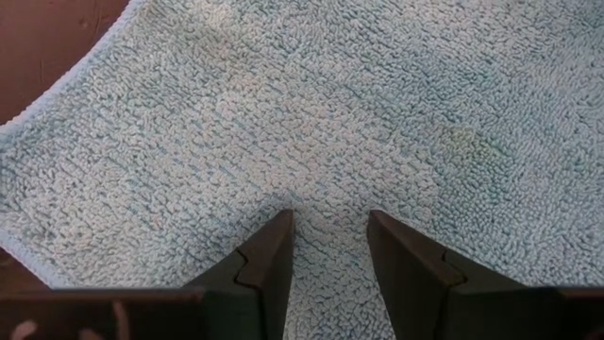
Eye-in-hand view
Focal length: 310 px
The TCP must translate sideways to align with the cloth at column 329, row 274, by 0.001 metres to the left.
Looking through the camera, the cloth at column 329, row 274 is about 0.109 metres away.
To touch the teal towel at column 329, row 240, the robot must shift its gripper 0.001 metres to the left, 0.005 metres down and 0.001 metres back.
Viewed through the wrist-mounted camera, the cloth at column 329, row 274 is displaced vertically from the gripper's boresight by 0.016 metres down.
